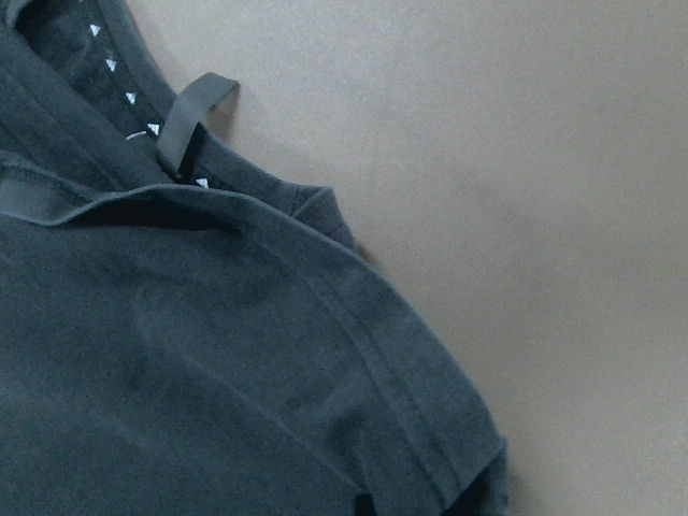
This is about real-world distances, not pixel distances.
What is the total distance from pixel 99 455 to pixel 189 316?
74mm

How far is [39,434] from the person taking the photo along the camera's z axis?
22.7 cm

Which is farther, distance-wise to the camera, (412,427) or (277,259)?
(277,259)

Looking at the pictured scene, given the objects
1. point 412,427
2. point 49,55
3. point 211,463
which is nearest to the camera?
point 412,427

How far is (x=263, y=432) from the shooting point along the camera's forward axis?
214 millimetres

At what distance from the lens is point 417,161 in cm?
21.2

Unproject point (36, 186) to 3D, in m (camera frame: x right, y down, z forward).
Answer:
(-0.153, -0.035, 0.245)

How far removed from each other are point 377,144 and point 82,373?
0.561 ft

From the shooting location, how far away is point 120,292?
235 millimetres

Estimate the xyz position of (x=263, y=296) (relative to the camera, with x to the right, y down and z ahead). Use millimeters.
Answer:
(-37, 18, 223)

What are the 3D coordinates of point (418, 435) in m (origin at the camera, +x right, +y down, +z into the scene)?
(0.028, 0.069, 0.191)

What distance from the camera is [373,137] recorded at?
21.6 cm

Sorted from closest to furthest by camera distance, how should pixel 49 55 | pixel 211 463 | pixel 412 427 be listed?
pixel 412 427 → pixel 211 463 → pixel 49 55

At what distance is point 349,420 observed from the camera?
203 millimetres

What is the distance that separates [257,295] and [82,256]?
0.290ft

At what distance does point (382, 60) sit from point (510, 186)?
7.8 cm

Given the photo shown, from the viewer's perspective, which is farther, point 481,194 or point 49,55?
point 49,55

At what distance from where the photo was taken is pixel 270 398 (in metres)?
0.216

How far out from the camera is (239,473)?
0.698 ft

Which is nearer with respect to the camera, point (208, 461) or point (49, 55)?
point (208, 461)

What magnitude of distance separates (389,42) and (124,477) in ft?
0.737

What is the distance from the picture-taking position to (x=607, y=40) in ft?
0.651

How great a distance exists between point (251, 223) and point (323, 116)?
5.7cm
